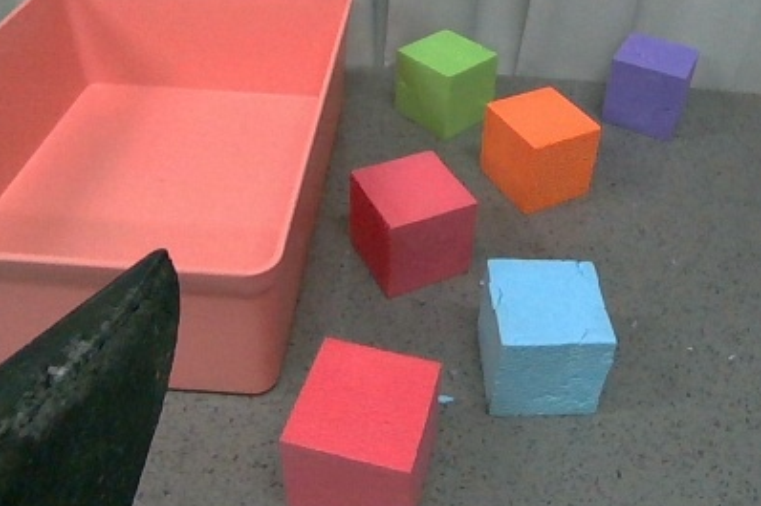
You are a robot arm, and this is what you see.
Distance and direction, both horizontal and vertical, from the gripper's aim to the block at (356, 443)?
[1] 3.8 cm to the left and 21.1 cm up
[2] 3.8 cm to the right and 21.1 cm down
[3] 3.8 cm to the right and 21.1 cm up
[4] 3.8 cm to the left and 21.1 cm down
4

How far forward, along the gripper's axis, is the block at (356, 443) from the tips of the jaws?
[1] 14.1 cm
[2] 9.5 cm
1

